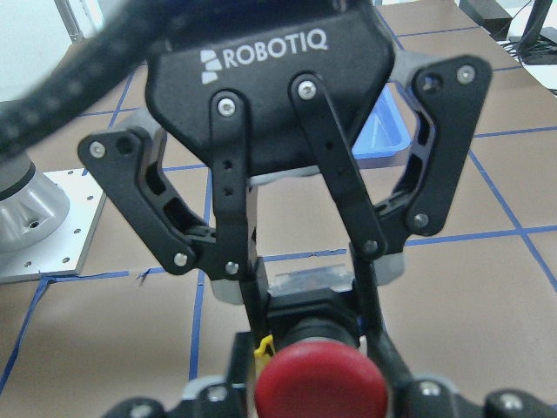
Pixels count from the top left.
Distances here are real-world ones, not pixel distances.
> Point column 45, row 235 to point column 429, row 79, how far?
Point column 429, row 79 lies at a distance from point column 45, row 235 of about 27.3 inches.
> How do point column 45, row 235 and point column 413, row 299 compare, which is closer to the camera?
Point column 45, row 235 and point column 413, row 299 differ in depth, and the closer of them is point column 413, row 299.
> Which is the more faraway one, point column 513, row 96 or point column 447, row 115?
Out of point column 513, row 96 and point column 447, row 115, the one further from the camera is point column 513, row 96.
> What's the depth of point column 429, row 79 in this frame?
The photo places point column 429, row 79 at a depth of 4.9 inches.
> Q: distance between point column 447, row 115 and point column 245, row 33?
The distance from point column 447, row 115 to point column 245, row 33 is 2.6 inches.
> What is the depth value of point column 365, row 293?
The depth at point column 365, row 293 is 6.0 inches.
